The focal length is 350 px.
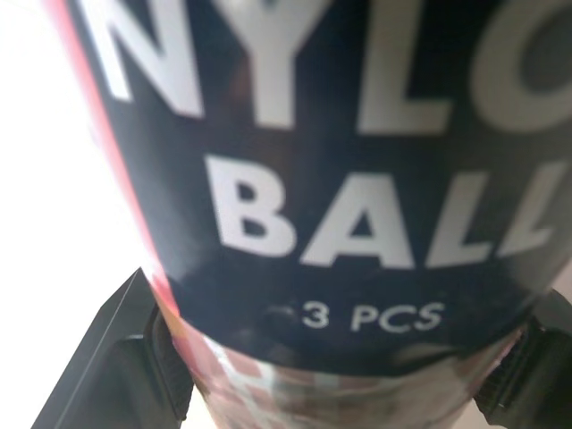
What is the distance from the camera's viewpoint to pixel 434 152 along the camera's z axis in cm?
3.5

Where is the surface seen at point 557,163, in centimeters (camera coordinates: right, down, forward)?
(2.9, -0.6, 3.8)

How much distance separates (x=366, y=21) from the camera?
29mm

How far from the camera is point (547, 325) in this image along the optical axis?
55mm

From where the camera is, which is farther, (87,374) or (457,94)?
(87,374)

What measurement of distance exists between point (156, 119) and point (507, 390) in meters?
0.07

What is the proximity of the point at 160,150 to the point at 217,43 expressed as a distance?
15mm

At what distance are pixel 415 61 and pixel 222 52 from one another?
0.02 m

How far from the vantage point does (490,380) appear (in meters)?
0.06

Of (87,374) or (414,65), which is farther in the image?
(87,374)

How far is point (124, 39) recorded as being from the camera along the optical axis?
3.5cm

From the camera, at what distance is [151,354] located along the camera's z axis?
0.192 ft

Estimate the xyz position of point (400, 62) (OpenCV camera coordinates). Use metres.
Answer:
(0.010, -0.013, 0.031)

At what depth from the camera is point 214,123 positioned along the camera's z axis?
0.119ft

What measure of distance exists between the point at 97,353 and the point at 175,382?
16 mm

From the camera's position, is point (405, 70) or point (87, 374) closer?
point (405, 70)

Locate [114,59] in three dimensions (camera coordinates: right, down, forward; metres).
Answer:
(-0.018, -0.016, 0.037)

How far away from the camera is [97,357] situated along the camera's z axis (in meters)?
0.05

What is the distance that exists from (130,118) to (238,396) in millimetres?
45

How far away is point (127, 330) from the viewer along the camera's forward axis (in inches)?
2.25

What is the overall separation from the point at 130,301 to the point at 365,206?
45 mm
